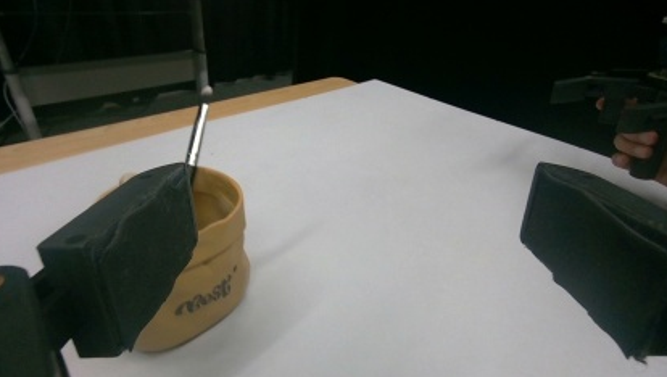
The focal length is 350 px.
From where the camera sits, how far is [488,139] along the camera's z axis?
0.522 m

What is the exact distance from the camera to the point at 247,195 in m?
0.333

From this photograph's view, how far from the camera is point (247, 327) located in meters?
0.215

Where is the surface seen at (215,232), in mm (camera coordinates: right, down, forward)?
(-61, 23, 180)

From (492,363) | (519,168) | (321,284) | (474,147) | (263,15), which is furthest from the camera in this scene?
(263,15)

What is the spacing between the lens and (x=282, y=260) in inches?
10.55

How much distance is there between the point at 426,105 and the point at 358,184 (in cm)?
32.1

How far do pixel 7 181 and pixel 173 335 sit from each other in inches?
9.75

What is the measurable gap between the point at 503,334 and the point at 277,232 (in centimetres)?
18.2

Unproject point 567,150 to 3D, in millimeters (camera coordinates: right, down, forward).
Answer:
(351, -57, 520)

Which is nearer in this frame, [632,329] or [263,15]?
[632,329]

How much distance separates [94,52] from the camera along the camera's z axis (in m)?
1.631

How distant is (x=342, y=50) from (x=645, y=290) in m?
1.418

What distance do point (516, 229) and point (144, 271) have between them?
1.129ft

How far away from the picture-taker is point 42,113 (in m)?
1.759

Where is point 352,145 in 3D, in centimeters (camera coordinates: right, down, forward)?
(2.4, -5.5, 45.1)

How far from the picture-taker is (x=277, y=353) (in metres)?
0.203

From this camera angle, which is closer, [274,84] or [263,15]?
[263,15]

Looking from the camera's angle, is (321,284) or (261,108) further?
(261,108)

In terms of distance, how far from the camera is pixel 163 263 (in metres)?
0.073

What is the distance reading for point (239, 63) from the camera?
2.458 metres

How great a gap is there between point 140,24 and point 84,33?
0.251m

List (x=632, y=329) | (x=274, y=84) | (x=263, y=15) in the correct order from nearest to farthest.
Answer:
(x=632, y=329) < (x=263, y=15) < (x=274, y=84)
